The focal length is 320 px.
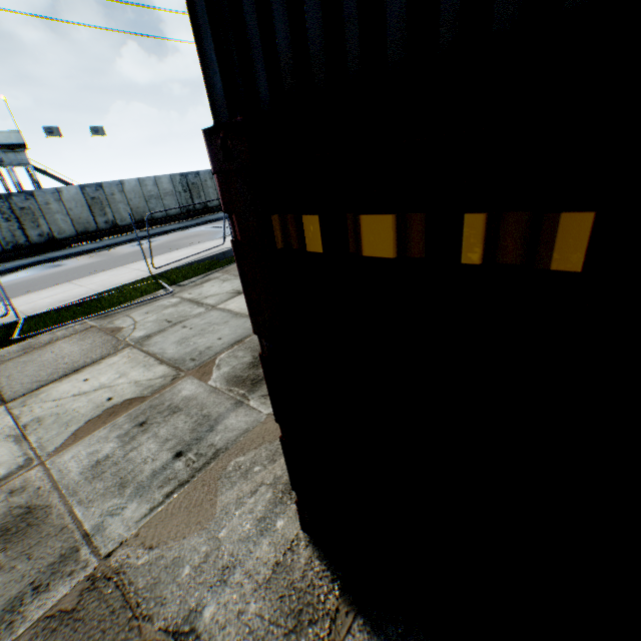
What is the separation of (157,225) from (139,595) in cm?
2585

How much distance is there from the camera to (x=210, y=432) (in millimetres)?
3980

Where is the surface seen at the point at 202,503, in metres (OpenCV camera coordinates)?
(-1.15, 1.78, 3.12)

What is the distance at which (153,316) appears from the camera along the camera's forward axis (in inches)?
303

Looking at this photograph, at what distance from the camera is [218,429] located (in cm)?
401

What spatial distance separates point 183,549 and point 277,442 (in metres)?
1.29

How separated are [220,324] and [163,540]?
449 centimetres

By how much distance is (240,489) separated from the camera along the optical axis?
3.21 meters

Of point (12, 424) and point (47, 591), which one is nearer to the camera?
point (47, 591)

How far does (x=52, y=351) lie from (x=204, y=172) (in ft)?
77.8

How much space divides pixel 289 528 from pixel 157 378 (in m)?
3.53

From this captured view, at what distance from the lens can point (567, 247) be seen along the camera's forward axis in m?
0.87

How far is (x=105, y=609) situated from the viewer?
243cm

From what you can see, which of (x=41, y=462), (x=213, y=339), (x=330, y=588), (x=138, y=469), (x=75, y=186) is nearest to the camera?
(x=330, y=588)

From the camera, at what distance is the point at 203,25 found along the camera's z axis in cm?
267

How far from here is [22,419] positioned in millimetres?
4703

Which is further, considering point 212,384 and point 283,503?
point 212,384

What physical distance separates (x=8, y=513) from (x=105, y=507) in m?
1.06

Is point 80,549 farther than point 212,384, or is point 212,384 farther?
point 212,384

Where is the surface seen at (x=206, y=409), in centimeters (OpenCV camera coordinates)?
(-156, 121, 439)

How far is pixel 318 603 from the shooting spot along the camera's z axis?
230cm

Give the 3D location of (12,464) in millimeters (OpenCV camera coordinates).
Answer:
(-3759, 1754, 3912)

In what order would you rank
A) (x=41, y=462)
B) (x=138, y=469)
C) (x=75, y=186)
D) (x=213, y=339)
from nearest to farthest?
(x=138, y=469) < (x=41, y=462) < (x=213, y=339) < (x=75, y=186)
